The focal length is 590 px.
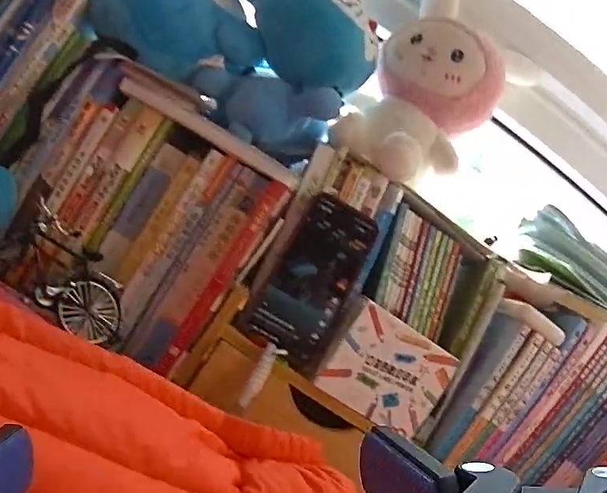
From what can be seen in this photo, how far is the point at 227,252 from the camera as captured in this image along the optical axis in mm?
551

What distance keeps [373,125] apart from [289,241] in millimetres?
164

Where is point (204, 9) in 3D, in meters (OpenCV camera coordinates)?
(-0.091, -0.239, 0.559)

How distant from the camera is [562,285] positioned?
63.5cm

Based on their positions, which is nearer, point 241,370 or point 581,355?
point 241,370

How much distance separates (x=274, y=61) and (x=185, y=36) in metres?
0.09

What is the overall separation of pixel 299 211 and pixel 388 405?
213mm

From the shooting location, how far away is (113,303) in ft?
1.83

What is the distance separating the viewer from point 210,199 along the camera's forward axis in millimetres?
575

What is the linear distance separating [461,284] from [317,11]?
1.049 ft

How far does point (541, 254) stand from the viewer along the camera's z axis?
25.15 inches

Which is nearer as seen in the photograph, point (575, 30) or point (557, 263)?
point (557, 263)

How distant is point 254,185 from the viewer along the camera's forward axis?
0.57 meters

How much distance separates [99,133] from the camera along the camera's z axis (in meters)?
0.56

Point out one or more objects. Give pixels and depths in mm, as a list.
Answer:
- pink rabbit (434, 80): 640 mm

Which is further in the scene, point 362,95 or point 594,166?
point 594,166

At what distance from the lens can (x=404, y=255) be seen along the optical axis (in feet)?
2.06

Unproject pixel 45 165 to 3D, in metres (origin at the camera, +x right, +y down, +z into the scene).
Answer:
(-0.252, -0.084, 0.546)
